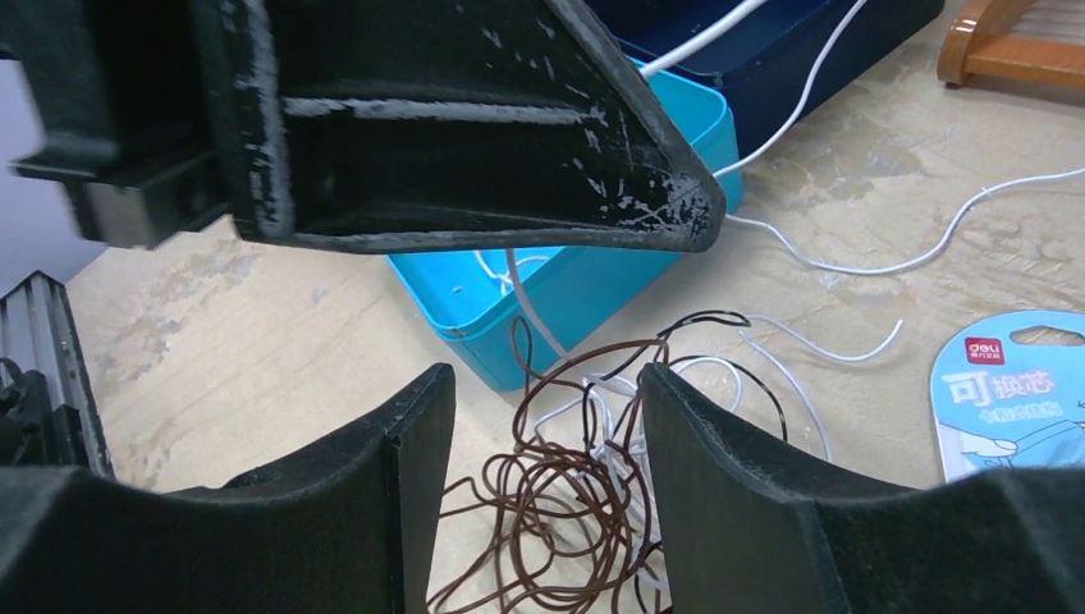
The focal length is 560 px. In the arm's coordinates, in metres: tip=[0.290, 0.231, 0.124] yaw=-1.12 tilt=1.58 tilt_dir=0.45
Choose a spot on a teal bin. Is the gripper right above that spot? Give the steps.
Teal bin: pixel (581, 280)
Going straight down, the gripper lands at: (546, 372)
Gap right in the image ≈ -0.012 m (measured in the arm's xy plane; from this camera angle, the point appears right of the landing spot)
Gap up in the image ≈ 0.099 m
Image right, in the arm's axes = (cos(yaw), sin(yaw)) = (cos(-1.12), sin(-1.12)) = (0.436, -0.900)
Image up, in the arm's axes = (-sin(yaw), cos(yaw)) = (0.900, 0.436)
Move = gap right × image right + gap up × image up = -0.012 × (0.436, -0.900) + 0.099 × (0.900, 0.436) = (0.084, 0.054) m
Target = tip + move = (0.290, 0.231) + (0.084, 0.054) = (0.374, 0.285) m
Length of the move = √(0.084² + 0.054²) = 0.100 m
Lined up (within 0.02 m)? 0.100 ≥ 0.02, so no
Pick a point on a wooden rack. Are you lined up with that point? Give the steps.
Wooden rack: pixel (1015, 39)
Going straight down, the gripper lands at: (546, 372)
Gap right in the image ≈ 0.214 m
Gap up in the image ≈ 0.191 m
Image right, in the arm's axes = (cos(yaw), sin(yaw)) = (cos(-1.12), sin(-1.12)) = (0.436, -0.900)
Image up, in the arm's axes = (-sin(yaw), cos(yaw)) = (0.900, 0.436)
Move = gap right × image right + gap up × image up = 0.214 × (0.436, -0.900) + 0.191 × (0.900, 0.436) = (0.265, -0.109) m
Target = tip + move = (0.290, 0.231) + (0.265, -0.109) = (0.555, 0.122) m
Length of the move = √(0.265² + (-0.109)²) = 0.287 m
Lined up (within 0.02 m)? 0.287 ≥ 0.02, so no
